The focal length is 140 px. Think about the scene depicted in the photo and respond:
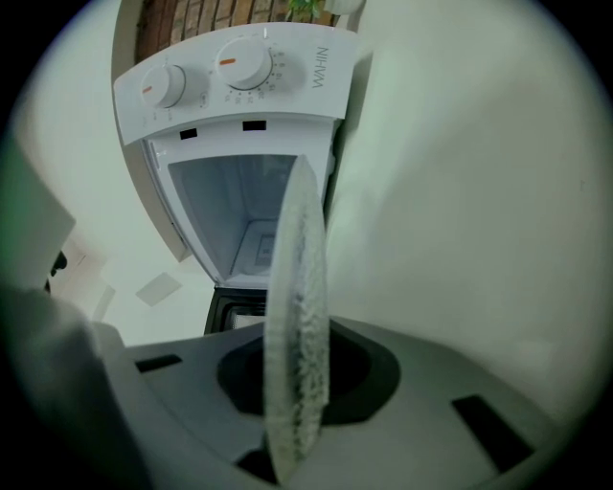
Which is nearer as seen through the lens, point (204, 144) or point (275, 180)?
point (204, 144)

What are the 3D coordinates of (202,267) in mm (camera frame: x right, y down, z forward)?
(-243, 54, 279)

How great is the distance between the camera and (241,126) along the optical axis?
11.7 cm

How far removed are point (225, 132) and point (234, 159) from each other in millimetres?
259

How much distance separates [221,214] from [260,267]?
0.164 meters

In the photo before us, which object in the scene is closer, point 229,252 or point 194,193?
point 194,193

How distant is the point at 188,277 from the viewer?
0.565 meters

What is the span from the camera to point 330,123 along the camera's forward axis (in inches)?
4.79

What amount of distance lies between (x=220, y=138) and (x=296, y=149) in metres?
0.085

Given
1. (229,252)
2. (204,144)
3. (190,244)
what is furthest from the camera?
(229,252)

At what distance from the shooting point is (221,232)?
0.309 m

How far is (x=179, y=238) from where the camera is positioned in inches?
24.28

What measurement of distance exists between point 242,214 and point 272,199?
0.113 metres

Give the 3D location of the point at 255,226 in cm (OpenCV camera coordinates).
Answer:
(-19.5, -6.1, 49.0)

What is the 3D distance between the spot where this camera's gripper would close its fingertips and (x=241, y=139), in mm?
179

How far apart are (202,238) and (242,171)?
24.9cm

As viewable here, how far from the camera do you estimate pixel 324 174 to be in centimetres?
16.5

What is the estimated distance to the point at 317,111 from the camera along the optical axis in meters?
0.095

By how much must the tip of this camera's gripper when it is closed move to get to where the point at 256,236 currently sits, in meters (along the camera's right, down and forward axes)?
(-0.177, -0.075, 0.366)

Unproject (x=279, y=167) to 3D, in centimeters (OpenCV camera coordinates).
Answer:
(-9.3, -22.9, 39.7)

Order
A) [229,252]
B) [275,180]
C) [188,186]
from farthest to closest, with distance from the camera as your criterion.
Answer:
1. [275,180]
2. [229,252]
3. [188,186]

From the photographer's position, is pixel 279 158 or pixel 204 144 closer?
pixel 204 144

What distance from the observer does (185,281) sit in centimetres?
55.6

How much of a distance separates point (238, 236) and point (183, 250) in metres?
0.496

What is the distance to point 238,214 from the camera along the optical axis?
1.371 feet
